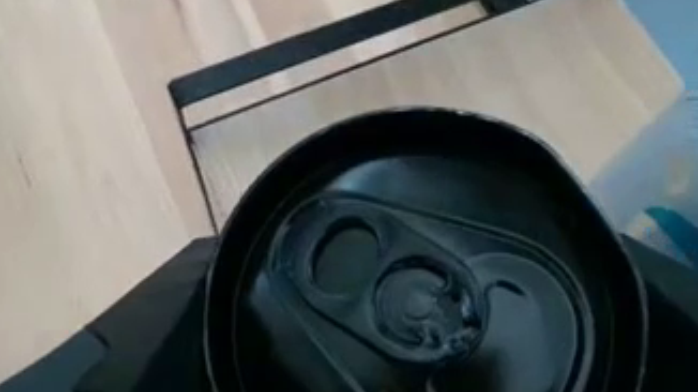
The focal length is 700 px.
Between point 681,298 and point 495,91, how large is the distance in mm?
204

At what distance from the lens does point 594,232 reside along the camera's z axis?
8.9 cm

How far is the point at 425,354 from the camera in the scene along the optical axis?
0.082 m

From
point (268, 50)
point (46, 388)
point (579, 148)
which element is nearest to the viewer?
point (46, 388)

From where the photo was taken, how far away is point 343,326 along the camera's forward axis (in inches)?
3.29

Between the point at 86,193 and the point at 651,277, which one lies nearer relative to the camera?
the point at 651,277

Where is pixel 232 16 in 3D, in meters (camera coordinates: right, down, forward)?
(-0.078, -0.120, 0.458)

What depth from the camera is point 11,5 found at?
44.8 centimetres

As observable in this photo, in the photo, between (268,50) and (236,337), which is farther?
(268,50)

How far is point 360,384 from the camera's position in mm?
83

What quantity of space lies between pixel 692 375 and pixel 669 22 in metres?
1.612

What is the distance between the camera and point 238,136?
0.875 feet

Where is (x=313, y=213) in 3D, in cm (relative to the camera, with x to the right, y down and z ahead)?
(-0.5, 0.2, 9.0)

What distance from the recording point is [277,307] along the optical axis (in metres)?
0.087

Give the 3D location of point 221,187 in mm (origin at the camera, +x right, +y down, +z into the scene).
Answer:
(-47, -3, 259)

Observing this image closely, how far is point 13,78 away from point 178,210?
13.9 centimetres

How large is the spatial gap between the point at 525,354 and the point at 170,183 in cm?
35.4

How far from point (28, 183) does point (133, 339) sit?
37.1 centimetres

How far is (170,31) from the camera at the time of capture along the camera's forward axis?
0.451 m

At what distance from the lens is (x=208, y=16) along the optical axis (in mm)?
458

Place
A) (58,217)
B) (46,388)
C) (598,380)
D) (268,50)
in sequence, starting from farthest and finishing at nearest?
1. (58,217)
2. (268,50)
3. (598,380)
4. (46,388)

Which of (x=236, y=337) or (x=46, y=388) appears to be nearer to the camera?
(x=46, y=388)
